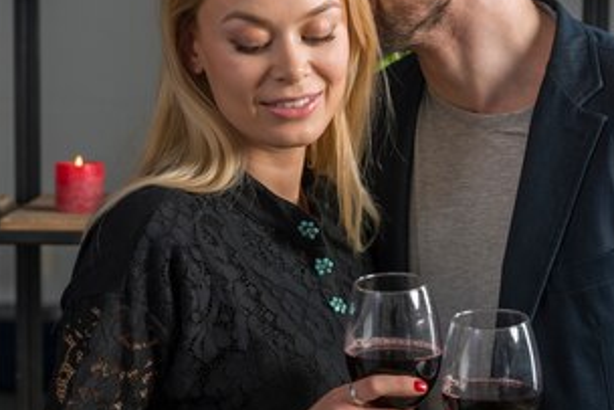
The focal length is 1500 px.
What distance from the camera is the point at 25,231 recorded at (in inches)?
99.8

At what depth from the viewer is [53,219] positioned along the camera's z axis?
2.58 metres

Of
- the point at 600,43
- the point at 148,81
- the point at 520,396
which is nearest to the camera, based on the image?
the point at 520,396

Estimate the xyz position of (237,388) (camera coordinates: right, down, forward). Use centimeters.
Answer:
(-7, 18, 150)

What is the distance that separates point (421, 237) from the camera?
1782 mm

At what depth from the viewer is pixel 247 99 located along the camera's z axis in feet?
5.06

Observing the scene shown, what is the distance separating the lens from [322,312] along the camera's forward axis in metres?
1.57

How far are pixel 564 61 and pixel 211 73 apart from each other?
0.41 m

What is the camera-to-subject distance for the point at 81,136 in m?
6.07

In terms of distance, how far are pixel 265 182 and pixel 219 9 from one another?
0.20 m

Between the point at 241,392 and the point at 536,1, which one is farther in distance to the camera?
the point at 536,1

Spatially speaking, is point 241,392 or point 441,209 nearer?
point 241,392

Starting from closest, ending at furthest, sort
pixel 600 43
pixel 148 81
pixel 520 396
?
pixel 520 396
pixel 600 43
pixel 148 81

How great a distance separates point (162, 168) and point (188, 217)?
0.10 m

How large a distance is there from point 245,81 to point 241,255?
7.0 inches

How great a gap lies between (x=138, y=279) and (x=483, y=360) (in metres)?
0.34

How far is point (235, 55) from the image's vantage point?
5.02ft

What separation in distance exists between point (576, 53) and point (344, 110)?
268 millimetres

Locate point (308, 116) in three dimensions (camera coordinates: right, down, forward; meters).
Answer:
(0.00, -0.09, 1.54)

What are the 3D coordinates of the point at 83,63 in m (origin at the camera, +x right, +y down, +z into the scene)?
(-0.91, -0.58, 6.09)

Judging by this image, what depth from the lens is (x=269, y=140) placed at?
156 cm

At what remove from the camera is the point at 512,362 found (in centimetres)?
142
